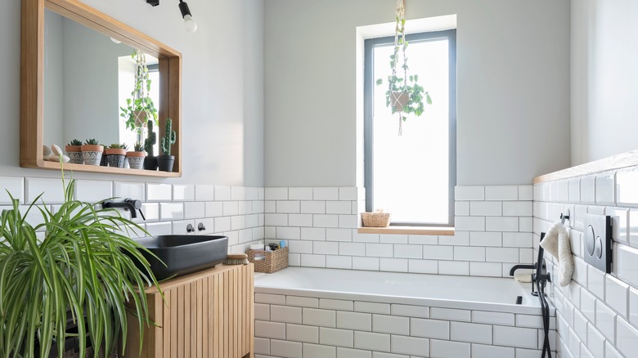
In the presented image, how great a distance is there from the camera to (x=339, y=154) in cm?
364

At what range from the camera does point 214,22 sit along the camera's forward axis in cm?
313

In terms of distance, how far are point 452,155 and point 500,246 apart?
2.66 feet

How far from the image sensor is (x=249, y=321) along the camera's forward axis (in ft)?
7.67

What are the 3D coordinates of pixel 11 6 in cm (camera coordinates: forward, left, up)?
(175, 119, 67)

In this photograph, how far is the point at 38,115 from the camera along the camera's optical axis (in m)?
1.75

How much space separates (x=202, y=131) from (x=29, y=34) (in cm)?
125

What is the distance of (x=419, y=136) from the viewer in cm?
375

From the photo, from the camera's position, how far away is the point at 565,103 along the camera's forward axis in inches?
124

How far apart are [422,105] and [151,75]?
2037 millimetres

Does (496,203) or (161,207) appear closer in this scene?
(161,207)

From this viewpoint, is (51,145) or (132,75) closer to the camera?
(51,145)

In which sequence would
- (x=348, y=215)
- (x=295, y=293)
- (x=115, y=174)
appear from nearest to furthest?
1. (x=115, y=174)
2. (x=295, y=293)
3. (x=348, y=215)

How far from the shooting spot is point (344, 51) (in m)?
3.66

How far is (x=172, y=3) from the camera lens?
2.67 m

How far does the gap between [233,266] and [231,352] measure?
42 centimetres

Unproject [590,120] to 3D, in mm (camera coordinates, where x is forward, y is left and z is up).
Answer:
(2600, -1573, 338)

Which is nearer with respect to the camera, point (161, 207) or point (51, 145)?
point (51, 145)

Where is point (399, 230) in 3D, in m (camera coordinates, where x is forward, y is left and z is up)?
(3.48, -0.62, -0.40)

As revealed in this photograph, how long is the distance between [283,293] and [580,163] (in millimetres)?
2057

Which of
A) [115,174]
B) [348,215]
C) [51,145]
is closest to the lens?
[51,145]

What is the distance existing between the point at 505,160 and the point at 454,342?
4.60 ft

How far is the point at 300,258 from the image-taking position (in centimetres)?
373
